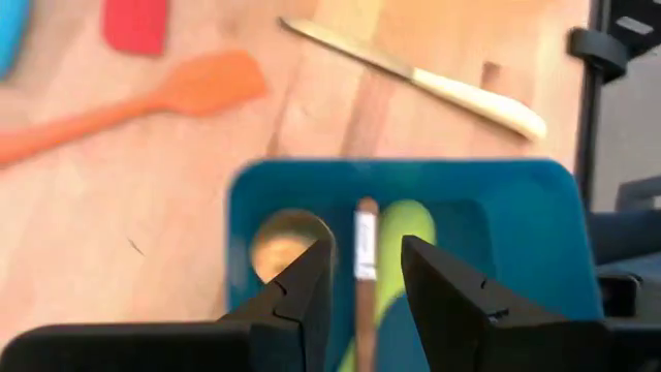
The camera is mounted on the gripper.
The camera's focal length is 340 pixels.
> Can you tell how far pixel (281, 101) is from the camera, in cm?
around 23.2 centimeters
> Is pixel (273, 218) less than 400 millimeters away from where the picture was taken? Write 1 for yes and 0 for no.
1
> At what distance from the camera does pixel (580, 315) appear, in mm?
around 180 millimeters
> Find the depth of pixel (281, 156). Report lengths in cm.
around 22.6 centimeters
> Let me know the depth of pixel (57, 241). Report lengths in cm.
around 19.1 centimeters
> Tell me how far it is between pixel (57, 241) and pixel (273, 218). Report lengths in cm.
around 12.4 centimeters
